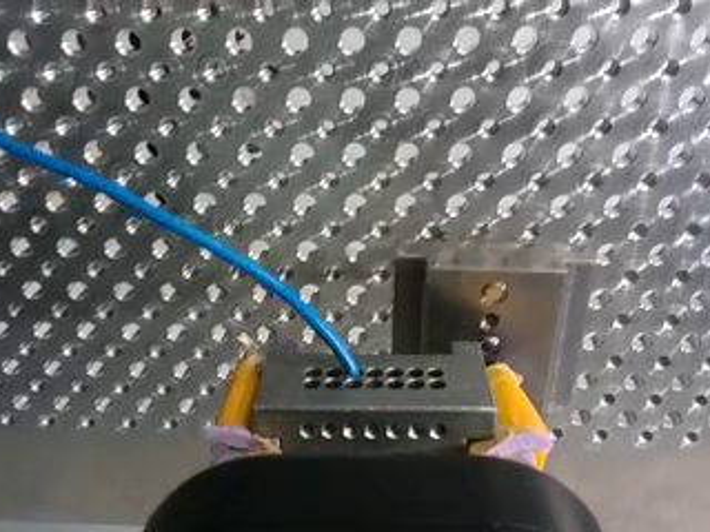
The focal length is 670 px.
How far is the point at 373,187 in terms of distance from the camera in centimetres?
26.0

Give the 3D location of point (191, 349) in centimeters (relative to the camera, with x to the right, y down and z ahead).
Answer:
(-7.3, 3.7, 29.8)

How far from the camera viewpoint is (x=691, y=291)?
0.269 metres

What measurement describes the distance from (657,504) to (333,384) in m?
0.262

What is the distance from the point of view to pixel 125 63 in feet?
0.810

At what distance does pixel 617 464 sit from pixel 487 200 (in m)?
0.147

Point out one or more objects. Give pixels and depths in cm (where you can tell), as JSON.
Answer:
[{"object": "holder", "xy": [498, 318], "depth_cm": 15.2}, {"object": "connector", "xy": [376, 411], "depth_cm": 11.6}, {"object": "blue cable", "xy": [169, 227]}, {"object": "counter", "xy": [671, 167], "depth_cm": 24.8}]

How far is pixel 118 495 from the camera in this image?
1.115 feet

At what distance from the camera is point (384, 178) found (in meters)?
0.259

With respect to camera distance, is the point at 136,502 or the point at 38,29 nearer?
the point at 38,29

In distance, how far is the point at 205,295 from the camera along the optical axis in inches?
11.27

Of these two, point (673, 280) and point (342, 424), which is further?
point (673, 280)

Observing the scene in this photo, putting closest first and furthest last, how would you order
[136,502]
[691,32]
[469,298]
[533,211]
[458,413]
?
[458,413] < [469,298] < [691,32] < [533,211] < [136,502]

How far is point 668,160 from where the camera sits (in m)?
0.247

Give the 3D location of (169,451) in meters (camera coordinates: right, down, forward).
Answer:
(-0.090, 0.090, 0.325)

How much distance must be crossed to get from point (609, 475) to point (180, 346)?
0.682 ft

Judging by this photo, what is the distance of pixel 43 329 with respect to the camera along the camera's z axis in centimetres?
30.3

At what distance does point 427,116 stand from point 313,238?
6.6cm
